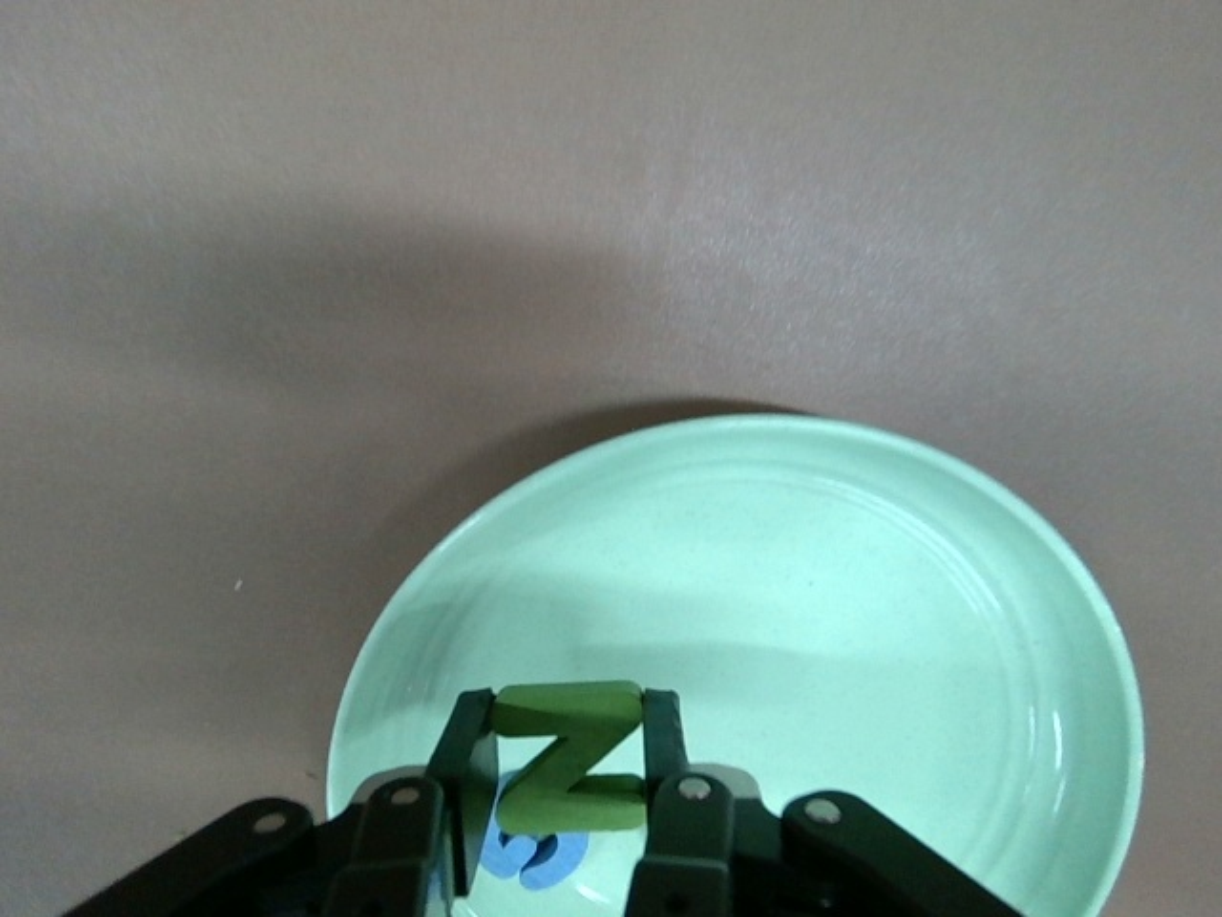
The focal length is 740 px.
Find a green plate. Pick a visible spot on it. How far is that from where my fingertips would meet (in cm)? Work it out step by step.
Where the fingertips would meet: at (566, 730), depth ~ 16.4 cm
Green plate: at (867, 621), depth ~ 18.9 cm
Ahead = object depth - fingertip depth = 18.9 - 16.4 = 2.5 cm
Right of the fingertips ~ 7.5 cm
Down from the fingertips ~ -1.9 cm
Distance = sqrt(ahead**2 + right**2 + down**2) = sqrt(2.5**2 + 7.5**2 + (-1.9)**2) = 8.1 cm
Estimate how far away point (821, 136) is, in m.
0.166
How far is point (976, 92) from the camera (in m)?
0.165
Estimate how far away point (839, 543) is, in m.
0.183
